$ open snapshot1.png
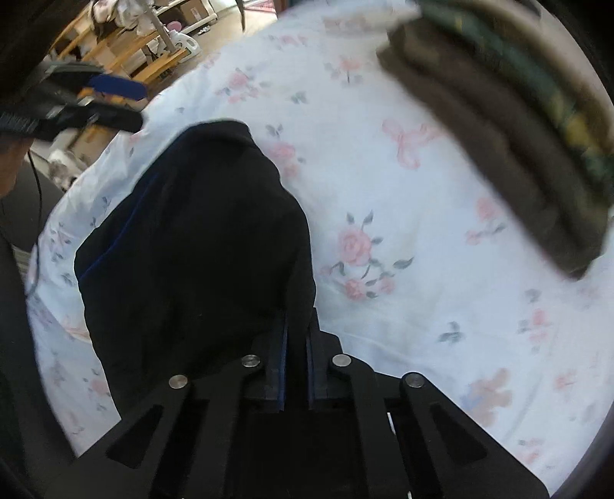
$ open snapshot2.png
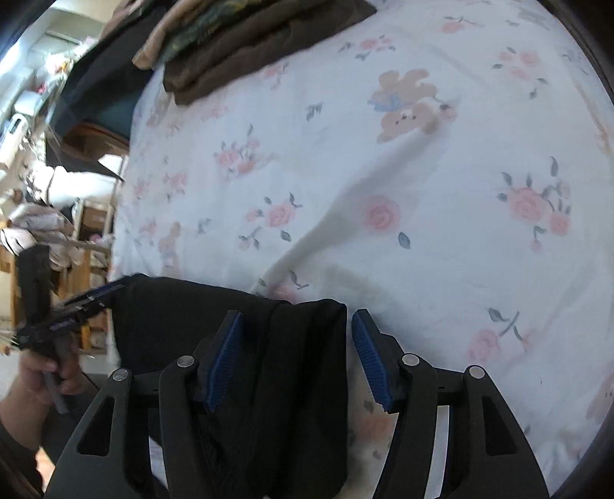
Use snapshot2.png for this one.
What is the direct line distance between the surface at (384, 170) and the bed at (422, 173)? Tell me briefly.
It comes to 22 mm.
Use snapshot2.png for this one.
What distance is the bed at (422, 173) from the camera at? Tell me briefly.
Estimated at 113 mm.
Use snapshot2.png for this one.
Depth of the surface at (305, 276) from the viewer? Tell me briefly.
I'd say 139 mm.
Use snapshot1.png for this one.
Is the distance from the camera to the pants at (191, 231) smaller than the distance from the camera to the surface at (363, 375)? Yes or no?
No.
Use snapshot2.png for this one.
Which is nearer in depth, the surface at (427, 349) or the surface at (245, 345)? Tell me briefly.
The surface at (427, 349) is nearer.
